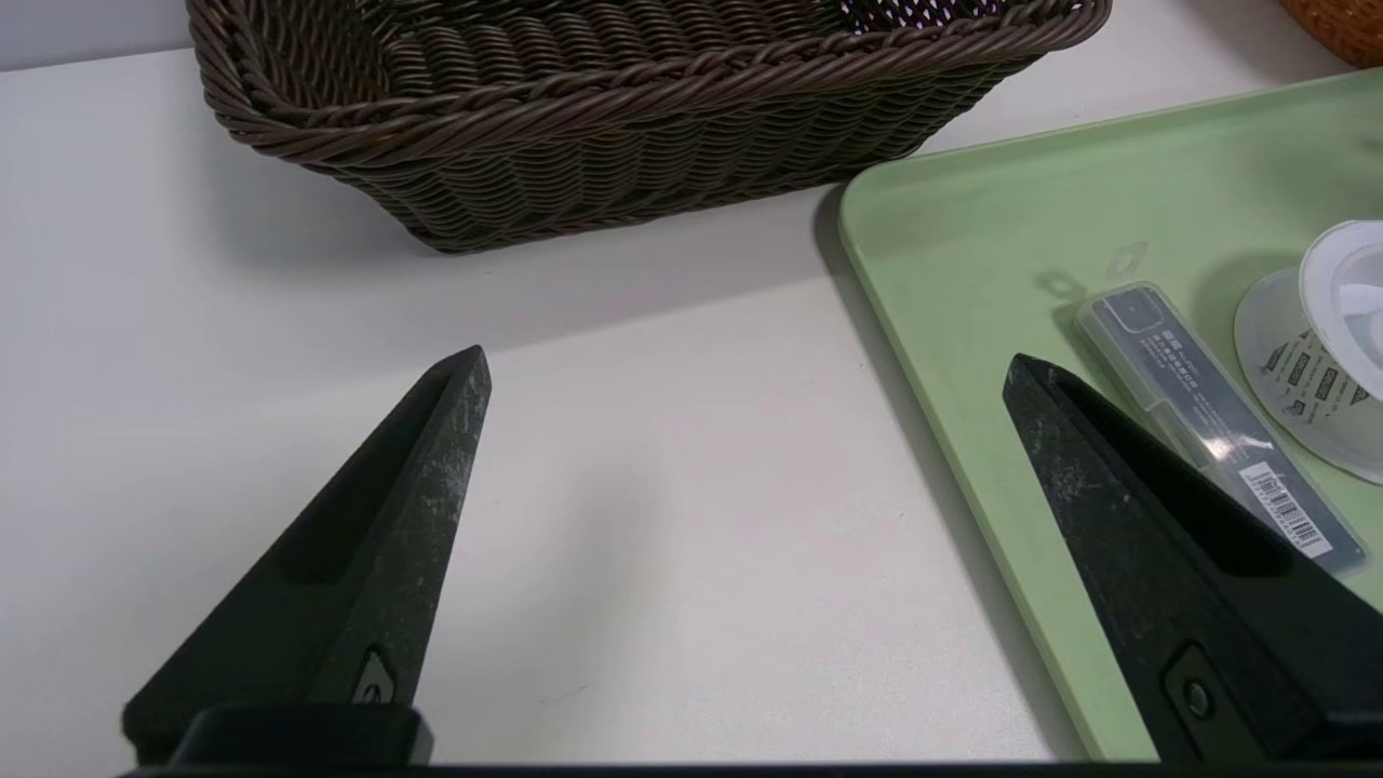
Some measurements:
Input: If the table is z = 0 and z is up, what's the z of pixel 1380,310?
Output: 2.3 centimeters
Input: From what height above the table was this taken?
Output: 24.0 centimeters
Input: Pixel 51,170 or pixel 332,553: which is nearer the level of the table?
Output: pixel 51,170
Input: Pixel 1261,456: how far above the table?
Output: 1.8 centimeters
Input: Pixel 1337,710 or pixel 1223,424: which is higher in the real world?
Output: pixel 1337,710
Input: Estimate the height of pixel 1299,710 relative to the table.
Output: 17.5 centimeters
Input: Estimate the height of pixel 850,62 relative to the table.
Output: 9.8 centimeters
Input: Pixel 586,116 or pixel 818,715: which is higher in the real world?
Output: pixel 586,116
